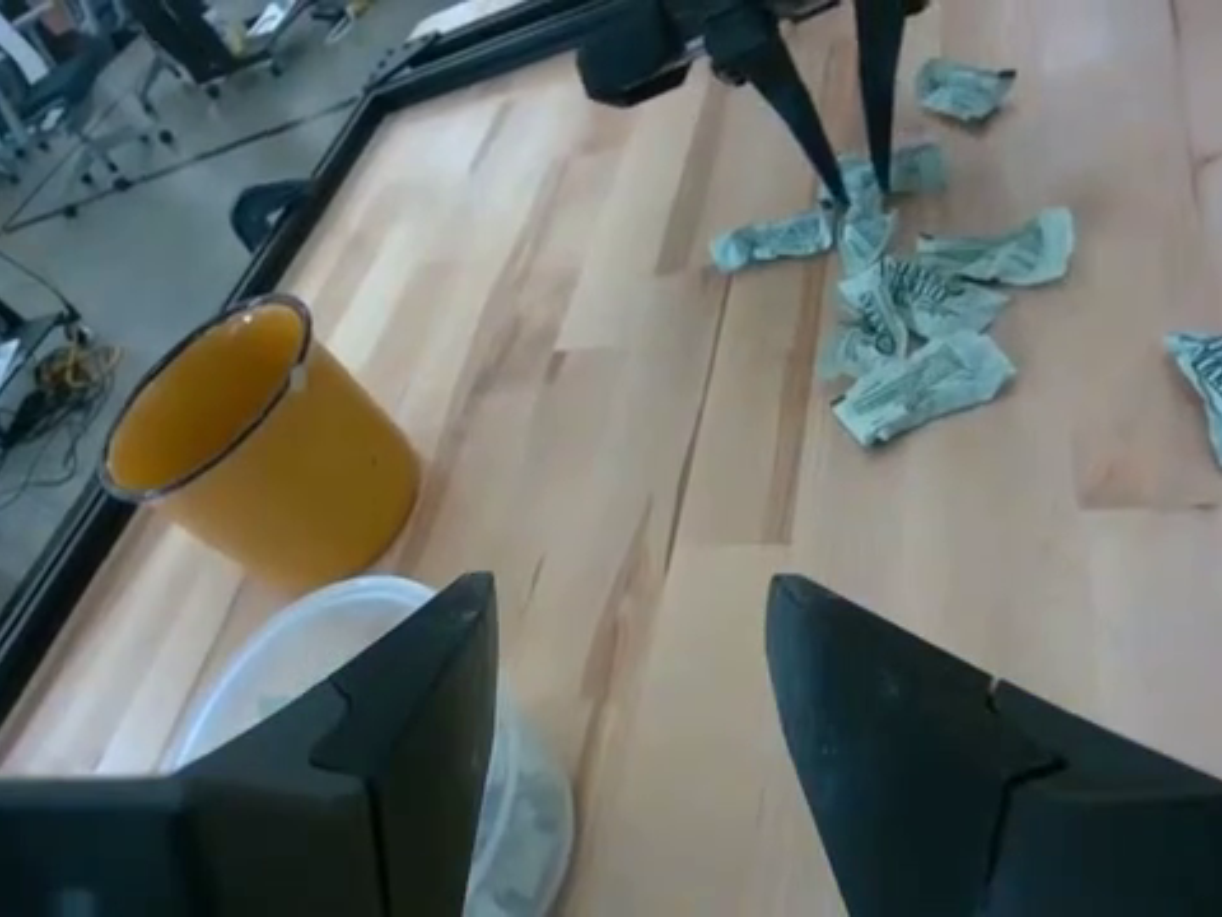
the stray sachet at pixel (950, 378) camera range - 29 cm
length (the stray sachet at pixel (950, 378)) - 6 cm
